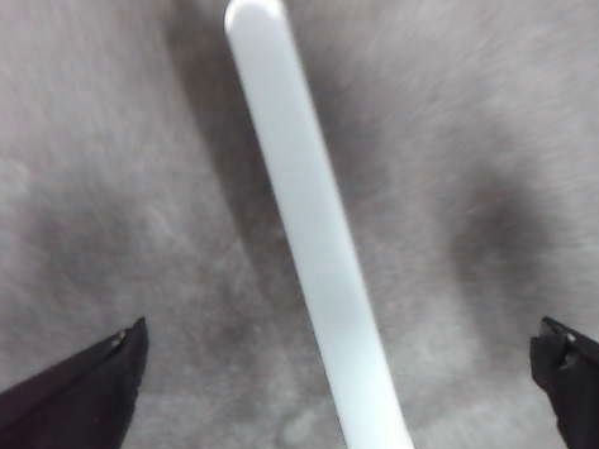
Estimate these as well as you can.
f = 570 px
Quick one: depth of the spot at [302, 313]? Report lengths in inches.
about 7.4 inches
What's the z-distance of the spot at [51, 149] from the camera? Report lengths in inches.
about 7.8 inches
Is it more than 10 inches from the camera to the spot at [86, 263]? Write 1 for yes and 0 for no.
0
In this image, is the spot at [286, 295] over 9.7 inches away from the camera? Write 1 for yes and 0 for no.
0
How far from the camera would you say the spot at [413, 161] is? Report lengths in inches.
about 7.8 inches
